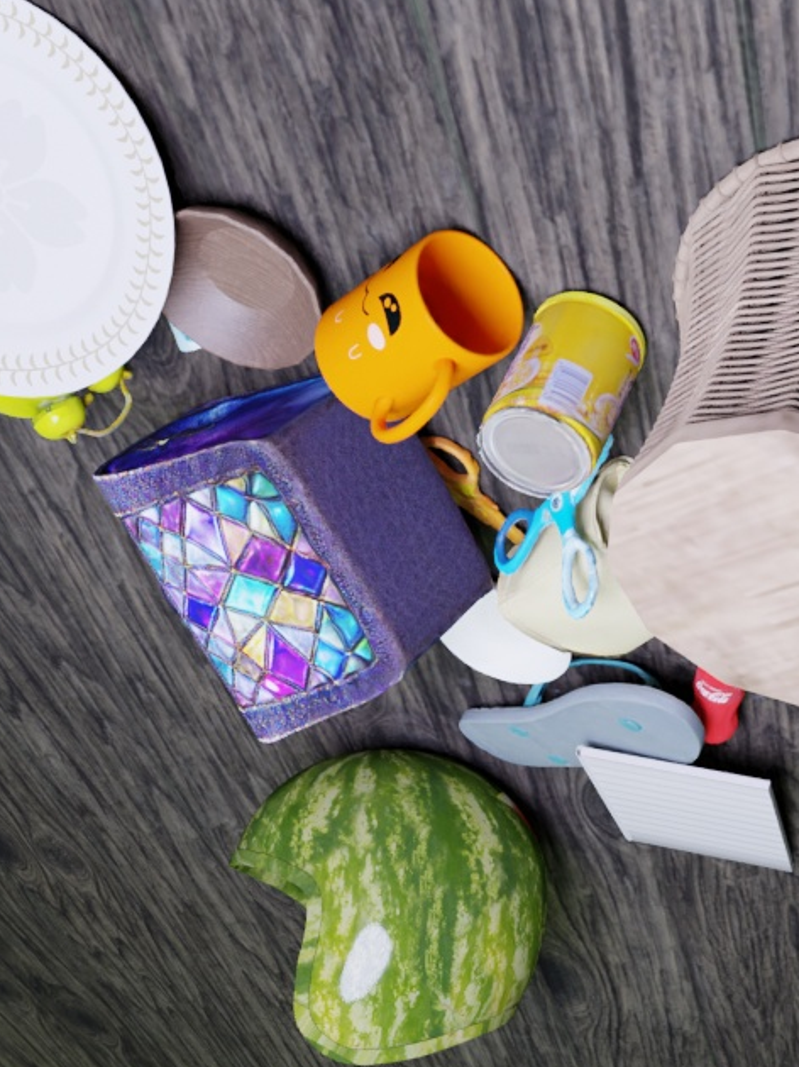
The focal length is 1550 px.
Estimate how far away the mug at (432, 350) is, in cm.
87.3
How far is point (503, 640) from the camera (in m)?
1.103
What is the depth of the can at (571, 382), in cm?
86.5
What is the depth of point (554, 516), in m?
0.942
